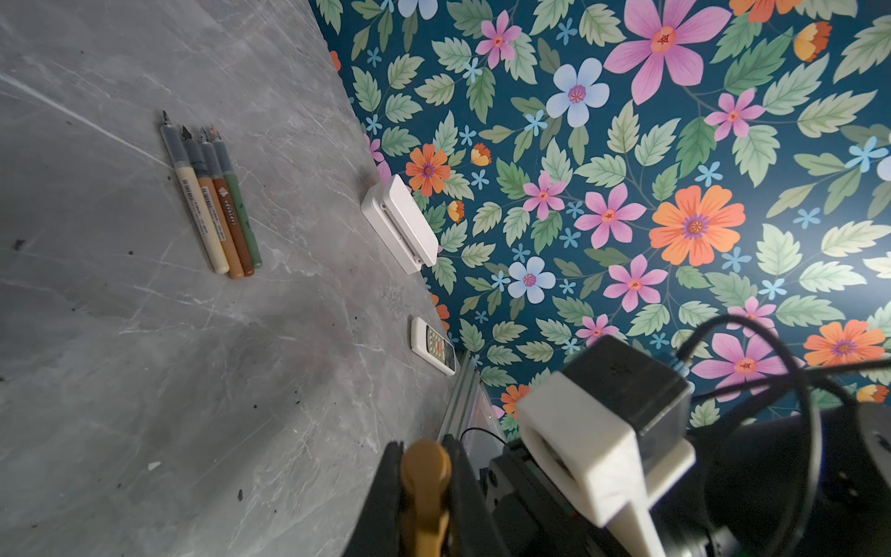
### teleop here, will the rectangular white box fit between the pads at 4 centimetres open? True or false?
false

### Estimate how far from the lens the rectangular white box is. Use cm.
about 47.3 centimetres

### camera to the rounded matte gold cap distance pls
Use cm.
about 7.3 centimetres

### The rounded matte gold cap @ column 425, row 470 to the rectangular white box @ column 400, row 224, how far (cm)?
about 42.1 centimetres

